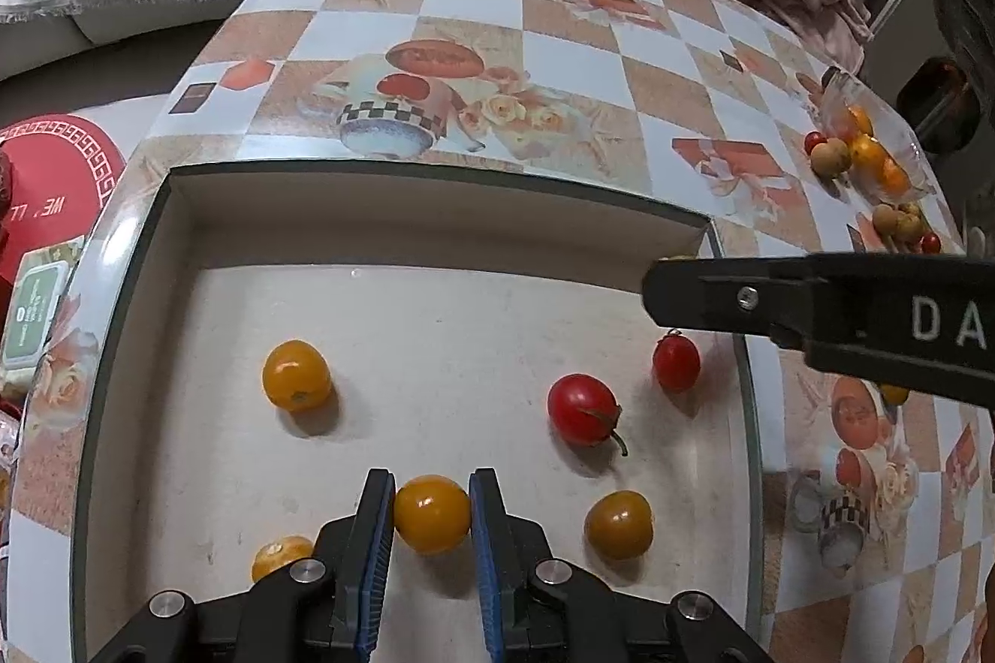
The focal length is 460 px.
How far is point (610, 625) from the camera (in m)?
0.062
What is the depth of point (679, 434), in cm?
15.7
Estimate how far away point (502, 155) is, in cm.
19.5
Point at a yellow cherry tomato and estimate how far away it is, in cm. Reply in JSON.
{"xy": [432, 513], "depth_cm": 11.0}
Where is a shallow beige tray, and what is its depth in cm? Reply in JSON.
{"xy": [428, 212], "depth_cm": 16.5}
